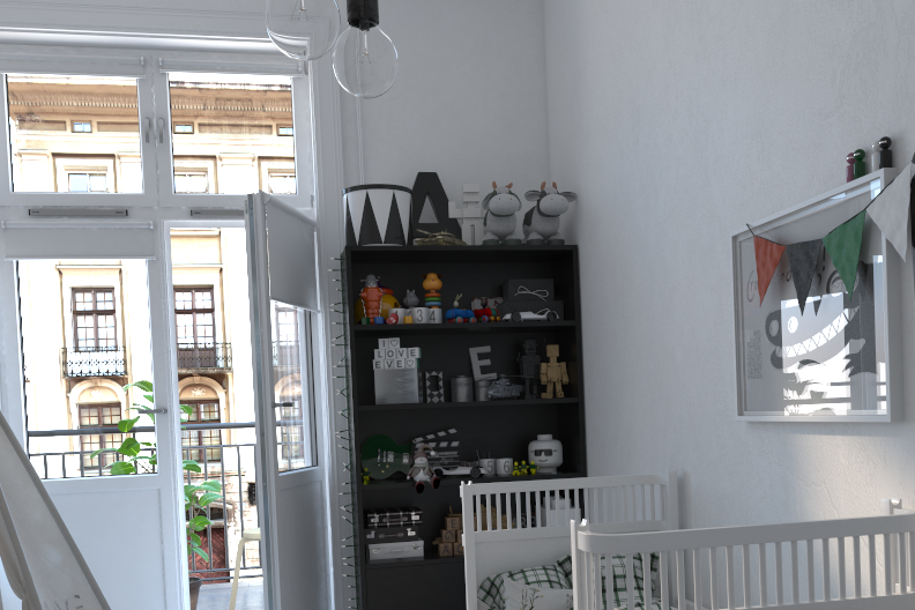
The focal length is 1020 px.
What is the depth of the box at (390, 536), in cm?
410.9
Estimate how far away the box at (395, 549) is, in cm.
411.6
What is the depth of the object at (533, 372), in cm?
424.3
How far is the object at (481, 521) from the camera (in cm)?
423.5
